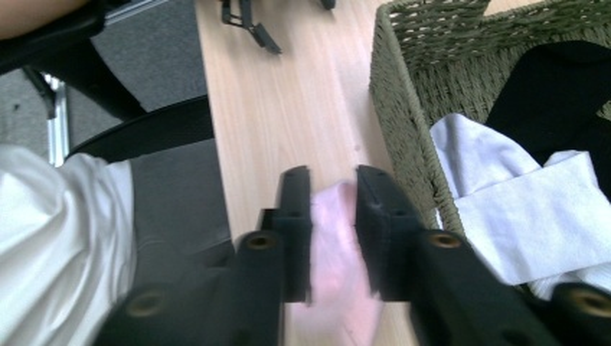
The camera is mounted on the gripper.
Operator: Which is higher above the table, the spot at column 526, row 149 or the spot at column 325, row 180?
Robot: spot at column 526, row 149
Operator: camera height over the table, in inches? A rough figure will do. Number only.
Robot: 12
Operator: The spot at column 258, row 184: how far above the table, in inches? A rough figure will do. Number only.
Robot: 0
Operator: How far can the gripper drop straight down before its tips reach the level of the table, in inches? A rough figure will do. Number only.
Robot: 8
